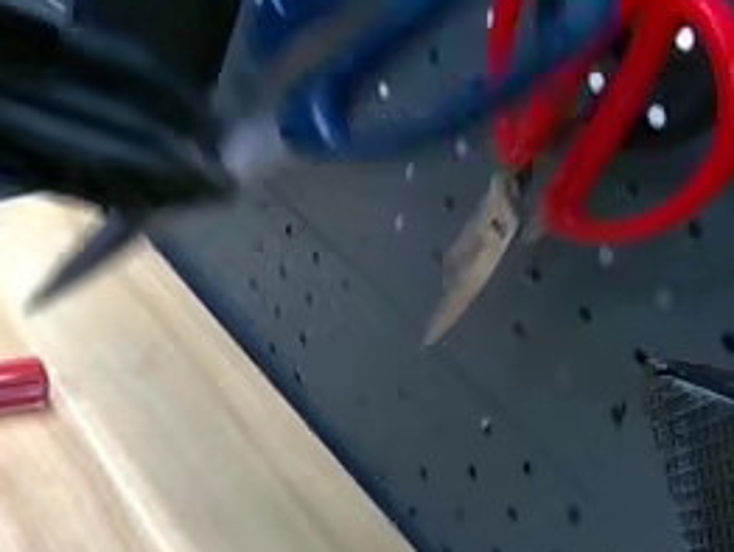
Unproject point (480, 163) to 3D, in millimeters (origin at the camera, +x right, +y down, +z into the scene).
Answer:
(36, -37, 380)

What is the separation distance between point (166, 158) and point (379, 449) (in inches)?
10.40

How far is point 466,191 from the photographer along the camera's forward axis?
1.281ft

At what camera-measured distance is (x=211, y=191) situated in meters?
0.261

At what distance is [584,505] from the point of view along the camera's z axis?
39.1 cm

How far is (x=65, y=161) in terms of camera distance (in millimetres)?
246

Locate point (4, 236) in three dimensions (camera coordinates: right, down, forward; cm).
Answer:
(-21.2, -2.3, 62.6)

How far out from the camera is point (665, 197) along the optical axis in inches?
12.35

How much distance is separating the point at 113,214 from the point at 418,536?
26.0 cm

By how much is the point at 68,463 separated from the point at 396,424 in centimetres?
15.0

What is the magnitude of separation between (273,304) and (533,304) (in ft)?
0.618

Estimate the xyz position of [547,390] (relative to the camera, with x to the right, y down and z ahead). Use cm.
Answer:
(5.9, 3.9, 38.9)

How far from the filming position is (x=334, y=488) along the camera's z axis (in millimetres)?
505

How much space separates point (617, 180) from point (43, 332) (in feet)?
1.123

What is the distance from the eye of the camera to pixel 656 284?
0.335m

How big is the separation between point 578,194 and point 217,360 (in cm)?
28.1

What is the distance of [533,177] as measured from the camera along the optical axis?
34.5 cm

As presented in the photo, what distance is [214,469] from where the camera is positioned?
504 mm
